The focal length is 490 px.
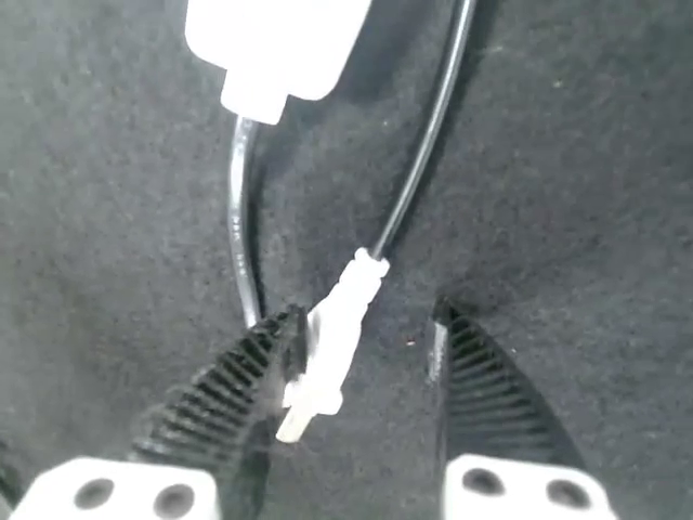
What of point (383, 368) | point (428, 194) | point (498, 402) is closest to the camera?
point (498, 402)

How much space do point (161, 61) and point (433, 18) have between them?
0.194ft

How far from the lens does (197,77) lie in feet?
0.360

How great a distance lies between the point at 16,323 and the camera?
14.7 cm

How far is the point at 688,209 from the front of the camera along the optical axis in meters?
0.108

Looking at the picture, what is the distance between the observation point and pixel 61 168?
12.4 cm

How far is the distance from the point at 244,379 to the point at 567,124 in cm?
8.6

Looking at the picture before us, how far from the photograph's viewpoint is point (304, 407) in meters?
0.121

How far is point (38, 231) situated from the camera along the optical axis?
5.21 inches

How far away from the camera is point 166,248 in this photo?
0.129m

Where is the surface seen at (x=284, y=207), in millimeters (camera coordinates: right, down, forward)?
(-14, -11, 120)

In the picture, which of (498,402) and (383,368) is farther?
(383,368)

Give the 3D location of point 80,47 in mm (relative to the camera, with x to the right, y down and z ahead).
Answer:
(-58, -46, 110)

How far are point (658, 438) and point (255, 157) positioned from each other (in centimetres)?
13.1

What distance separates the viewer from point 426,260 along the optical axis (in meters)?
0.121

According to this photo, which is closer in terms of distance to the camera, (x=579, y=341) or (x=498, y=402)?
(x=498, y=402)

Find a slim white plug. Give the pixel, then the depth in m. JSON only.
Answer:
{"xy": [330, 347], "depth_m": 0.120}

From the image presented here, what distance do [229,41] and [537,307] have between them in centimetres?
9.2
